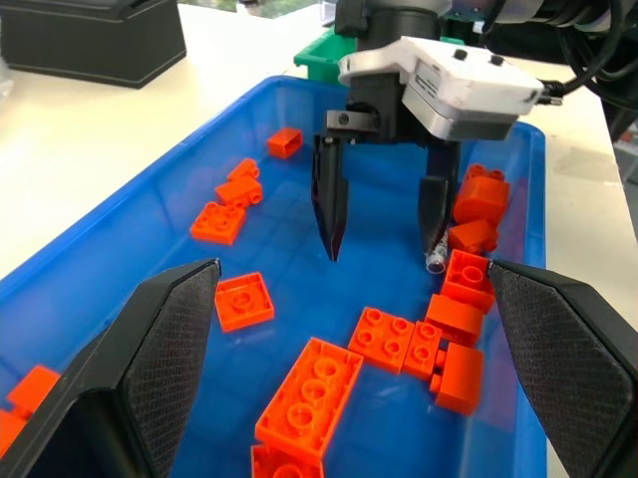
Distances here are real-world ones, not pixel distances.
The estimated distance from point (186, 220) to point (143, 229) is 0.04 m.
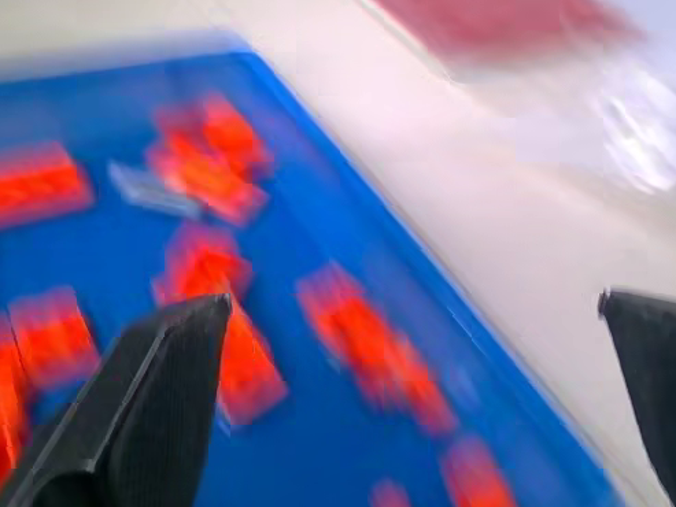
The estimated distance from point (133, 367) to point (231, 411) is 0.18 m.
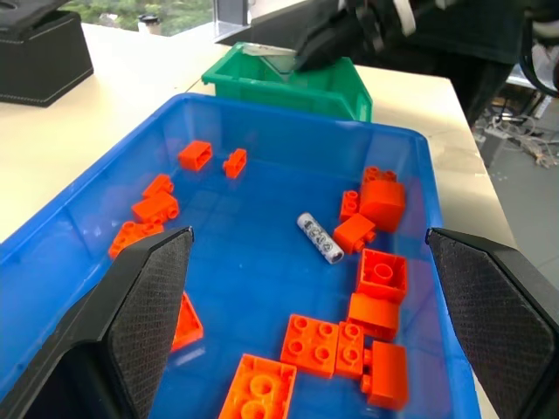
The estimated distance from point (487, 262) to point (225, 372) is 0.16 m.
